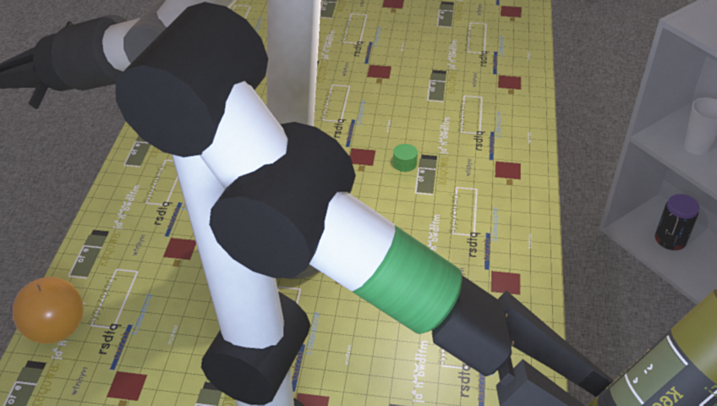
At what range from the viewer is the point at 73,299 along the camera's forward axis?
3.077ft

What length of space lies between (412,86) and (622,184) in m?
0.95

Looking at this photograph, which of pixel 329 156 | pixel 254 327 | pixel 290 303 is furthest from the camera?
pixel 290 303

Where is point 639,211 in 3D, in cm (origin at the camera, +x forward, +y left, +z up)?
(218.6, -72.5, -2.3)

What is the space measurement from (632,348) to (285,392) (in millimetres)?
1325

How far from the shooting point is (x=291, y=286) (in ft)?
3.34

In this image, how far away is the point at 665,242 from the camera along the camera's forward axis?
2077mm

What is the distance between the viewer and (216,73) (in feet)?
1.70

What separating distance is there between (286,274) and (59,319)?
0.48 m

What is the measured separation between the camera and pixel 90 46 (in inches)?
34.56

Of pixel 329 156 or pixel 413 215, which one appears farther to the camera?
pixel 413 215

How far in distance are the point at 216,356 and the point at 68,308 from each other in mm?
300

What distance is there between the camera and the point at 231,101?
1.724 ft

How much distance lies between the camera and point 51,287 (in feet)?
3.05

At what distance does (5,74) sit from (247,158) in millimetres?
579

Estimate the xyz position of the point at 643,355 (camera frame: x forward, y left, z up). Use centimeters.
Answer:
(60.7, -20.4, -10.9)

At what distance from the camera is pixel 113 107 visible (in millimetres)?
2513

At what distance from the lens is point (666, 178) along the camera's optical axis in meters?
2.19

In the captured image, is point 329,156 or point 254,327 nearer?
point 329,156

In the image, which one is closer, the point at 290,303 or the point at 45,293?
the point at 290,303

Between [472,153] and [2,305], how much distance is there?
1.31 meters

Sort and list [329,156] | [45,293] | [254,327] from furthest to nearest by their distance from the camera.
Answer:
1. [45,293]
2. [254,327]
3. [329,156]

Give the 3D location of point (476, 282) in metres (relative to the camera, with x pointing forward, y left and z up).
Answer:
(1.022, -0.142, -0.096)
